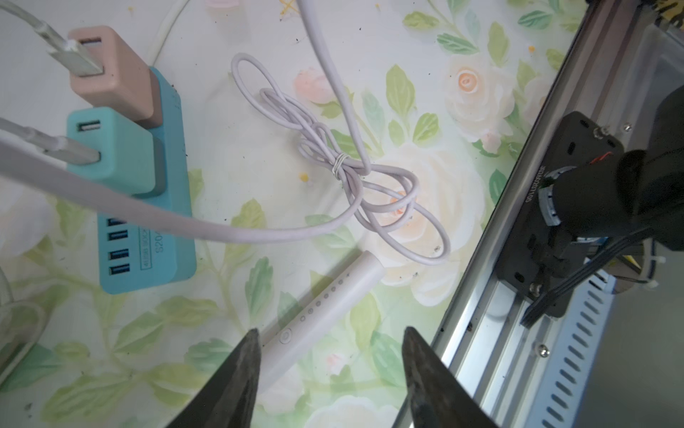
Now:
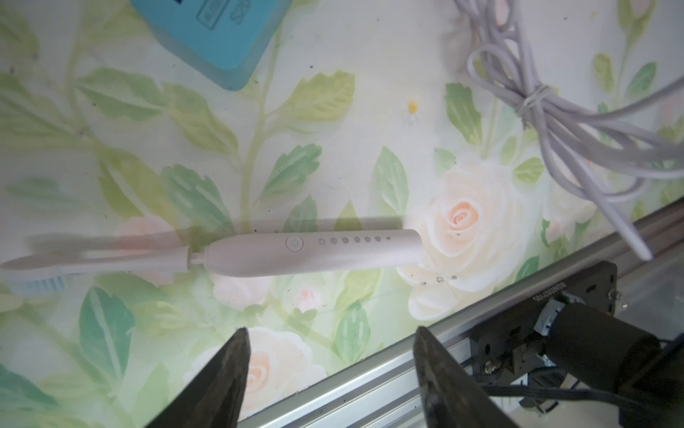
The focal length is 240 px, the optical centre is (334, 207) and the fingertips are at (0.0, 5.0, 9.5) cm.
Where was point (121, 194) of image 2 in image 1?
[171, 392]
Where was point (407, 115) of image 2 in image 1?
[304, 184]
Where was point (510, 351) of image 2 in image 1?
[540, 262]
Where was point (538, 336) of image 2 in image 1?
[555, 228]
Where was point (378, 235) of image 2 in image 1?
[340, 279]
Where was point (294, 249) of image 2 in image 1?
[287, 340]
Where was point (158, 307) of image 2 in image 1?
out of view
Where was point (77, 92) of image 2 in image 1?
[116, 354]
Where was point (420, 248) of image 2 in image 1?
[377, 260]
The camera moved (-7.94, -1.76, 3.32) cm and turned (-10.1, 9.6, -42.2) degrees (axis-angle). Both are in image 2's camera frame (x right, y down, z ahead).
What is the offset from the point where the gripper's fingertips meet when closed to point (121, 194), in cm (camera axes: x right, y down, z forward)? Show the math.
Same point in image 1: (171, 392)
Lens distortion: small, but non-square pixels can throw off triangulation
Depth: about 13.0 cm
Right of the camera = (x - centre x) * depth / focal length = (121 - 334) * 13.0 / 240 = -11.5 cm
Down from the camera = (y - centre y) * depth / focal length = (194 - 207) * 13.0 / 240 = -0.7 cm
Offset = (right, down, depth) - fingertips = (-11.5, -0.7, 13.0) - (0.0, 5.0, 9.5) = (-11.5, -5.7, 3.5) cm
Between the fingers? no
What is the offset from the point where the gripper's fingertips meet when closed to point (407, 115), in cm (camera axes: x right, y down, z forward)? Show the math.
Same point in image 1: (304, 184)
Lens distortion: small
Without the rotation = (304, 184) rotated by (10.1, -9.6, 42.2) degrees = (304, 112)
Disparity in x = 304 - 407 = -103 px
Pixels from centre = 304 - 334 = -30 px
Depth = (focal length * move right - pixels from centre * move ahead) / disparity = (240 * (-7.94) - (-30) * 3.32) / (-103) = (-1905.6 - (-99.6)) / (-103) = -1806 / (-103) = 17.5 cm
Right of the camera: about 5.4 cm
Down from the camera: about -6.3 cm
Offset = (right, down, depth) - fingertips = (5.4, -6.3, 17.5) - (0.0, 5.0, 9.5) = (5.4, -11.3, 8.0) cm
Between the fingers? no
